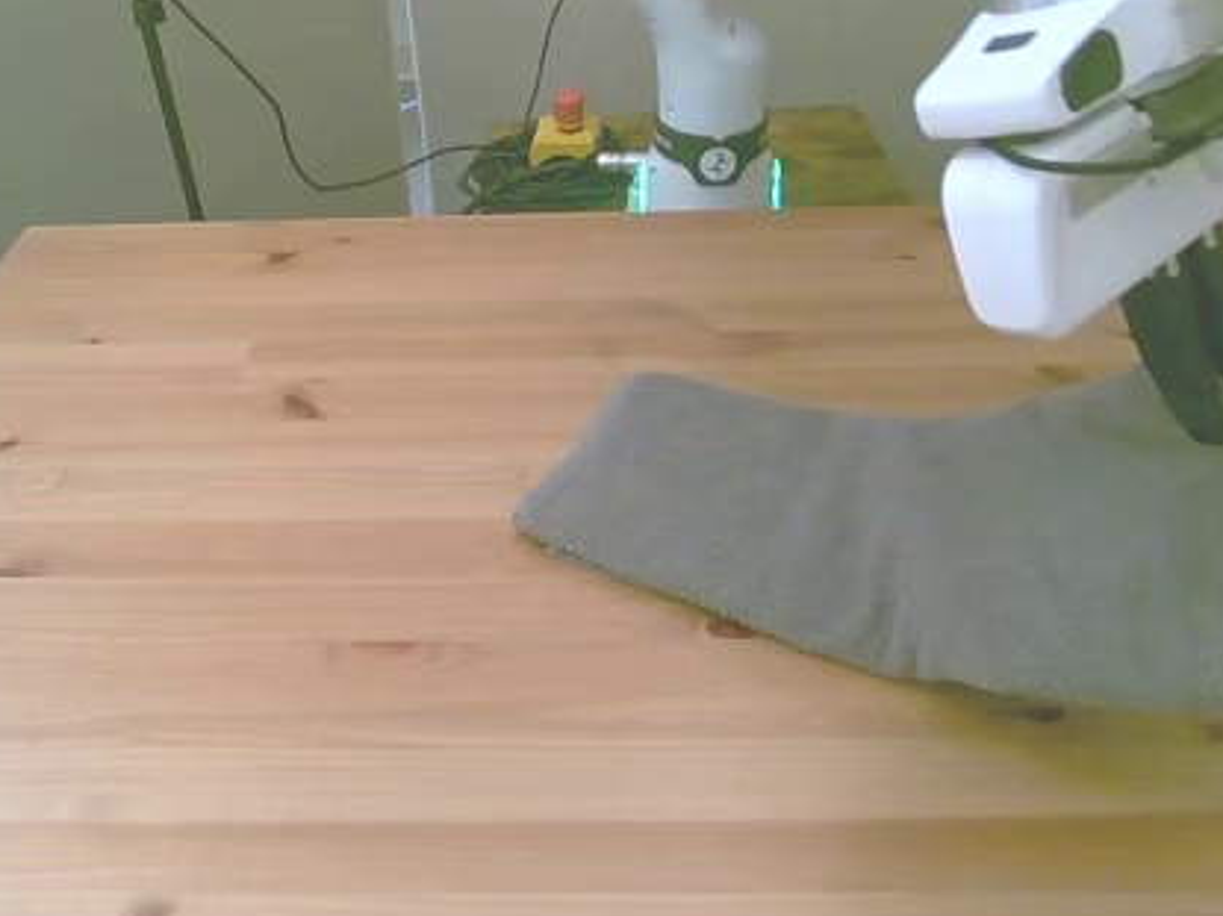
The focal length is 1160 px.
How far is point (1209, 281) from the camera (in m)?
0.488
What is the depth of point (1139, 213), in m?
0.454
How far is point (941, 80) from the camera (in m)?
0.452
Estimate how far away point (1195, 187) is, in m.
0.469
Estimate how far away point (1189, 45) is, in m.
0.426
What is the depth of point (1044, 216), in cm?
42.3
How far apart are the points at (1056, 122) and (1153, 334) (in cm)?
13.8
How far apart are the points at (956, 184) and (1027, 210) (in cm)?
3.3
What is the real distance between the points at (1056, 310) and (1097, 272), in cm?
2.6
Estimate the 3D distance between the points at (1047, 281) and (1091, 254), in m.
0.029
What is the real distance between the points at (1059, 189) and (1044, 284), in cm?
3.6
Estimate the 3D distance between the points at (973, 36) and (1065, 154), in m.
0.068
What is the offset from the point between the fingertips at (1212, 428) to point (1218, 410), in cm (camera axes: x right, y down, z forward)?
-0.7, -0.9, -1.7
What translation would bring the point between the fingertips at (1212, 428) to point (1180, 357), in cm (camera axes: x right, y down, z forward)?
-2.7, -3.3, -2.3
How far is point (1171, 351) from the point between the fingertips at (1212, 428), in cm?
5.0
